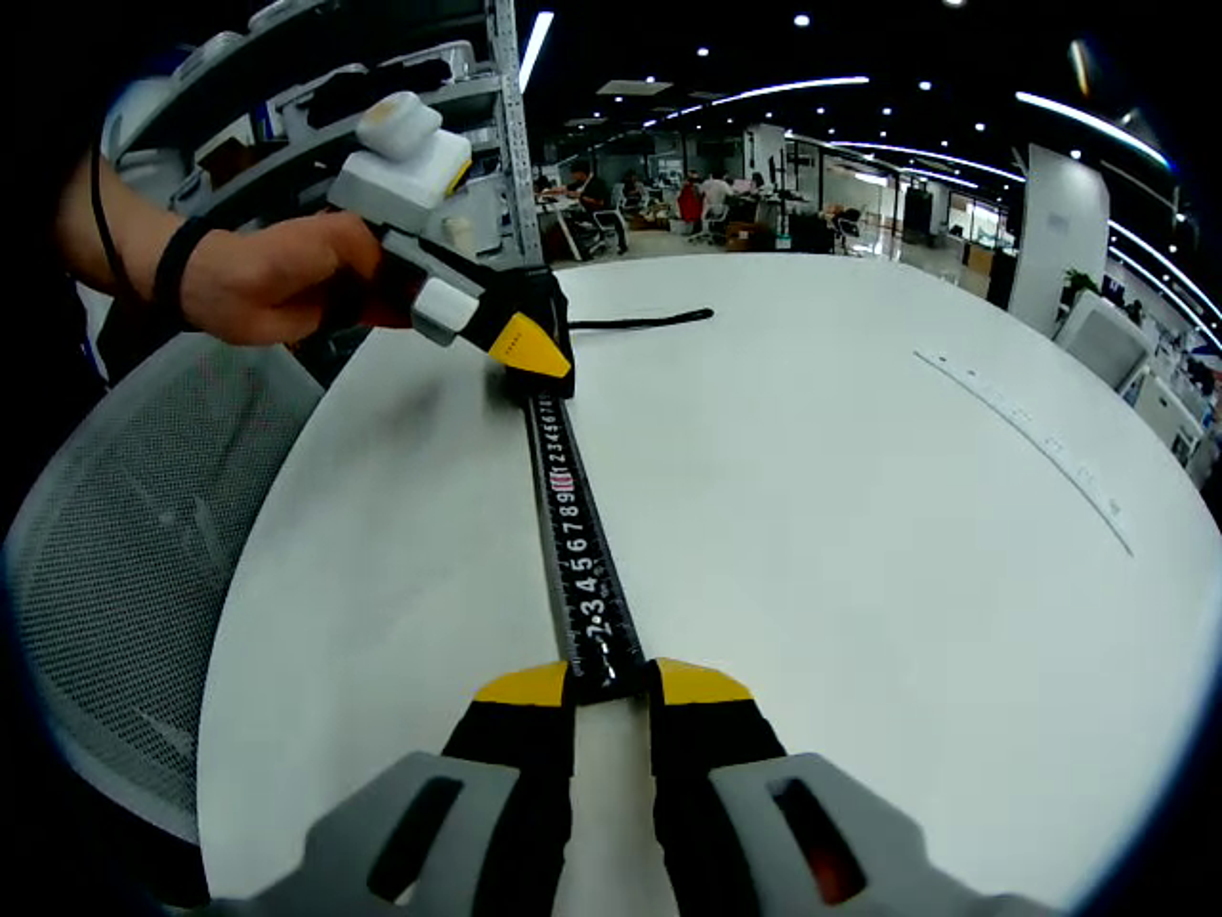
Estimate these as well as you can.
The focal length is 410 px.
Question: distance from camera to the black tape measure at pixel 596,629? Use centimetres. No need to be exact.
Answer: Roughly 12 centimetres.

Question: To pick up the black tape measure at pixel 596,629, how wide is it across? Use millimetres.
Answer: I'd put it at 25 millimetres.

